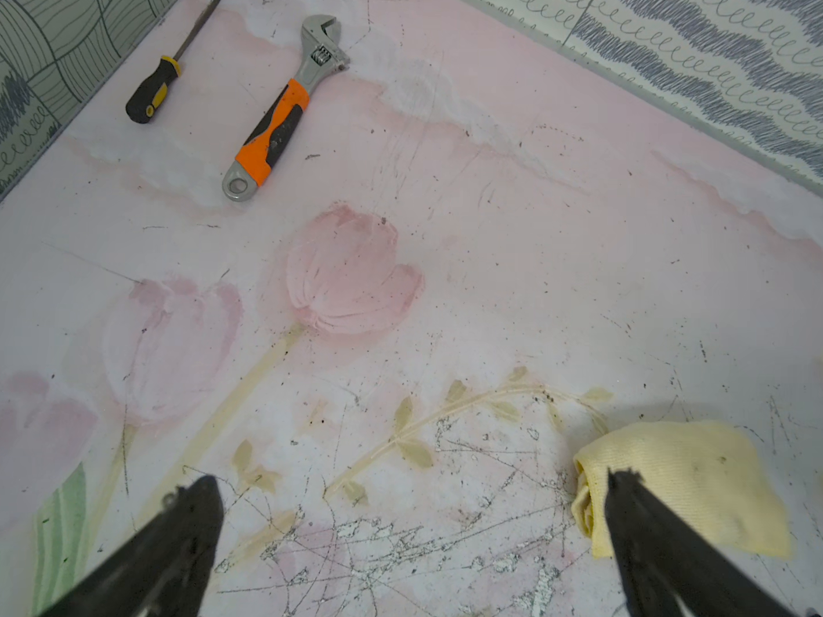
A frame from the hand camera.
fingertip distance (the yellow cloth located at (695, 461)) = 29.1 centimeters
